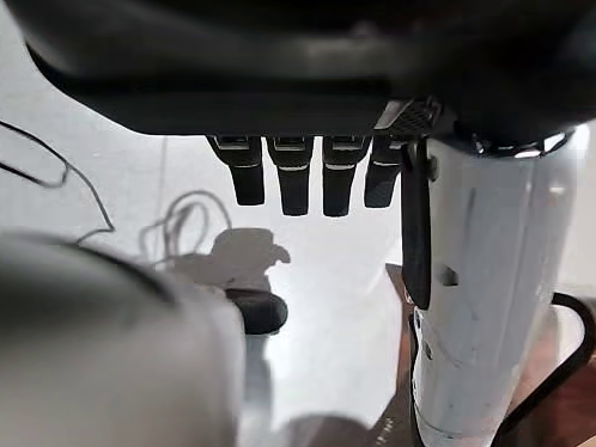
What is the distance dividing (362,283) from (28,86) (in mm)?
604

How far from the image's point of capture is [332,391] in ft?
1.954

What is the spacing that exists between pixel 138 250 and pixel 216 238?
0.376 feet

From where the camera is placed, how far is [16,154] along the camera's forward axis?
60.6cm

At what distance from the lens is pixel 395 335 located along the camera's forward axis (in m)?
0.628

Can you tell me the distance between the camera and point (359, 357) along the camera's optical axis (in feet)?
2.009

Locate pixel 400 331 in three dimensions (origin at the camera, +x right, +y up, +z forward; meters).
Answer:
(0.169, -0.180, 0.628)

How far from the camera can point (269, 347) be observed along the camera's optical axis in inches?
23.48

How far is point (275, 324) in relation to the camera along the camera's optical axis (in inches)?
23.19

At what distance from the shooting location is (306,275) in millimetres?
628

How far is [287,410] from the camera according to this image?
0.578m

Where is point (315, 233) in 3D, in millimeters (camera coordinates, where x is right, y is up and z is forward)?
(29, -18, 645)

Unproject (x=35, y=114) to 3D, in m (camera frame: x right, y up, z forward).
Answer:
(-0.397, 0.165, 0.621)

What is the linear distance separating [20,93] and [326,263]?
536mm

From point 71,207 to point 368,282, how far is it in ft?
1.546

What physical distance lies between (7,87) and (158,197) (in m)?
0.278

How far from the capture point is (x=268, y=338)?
0.597 metres

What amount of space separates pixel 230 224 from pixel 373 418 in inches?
15.02
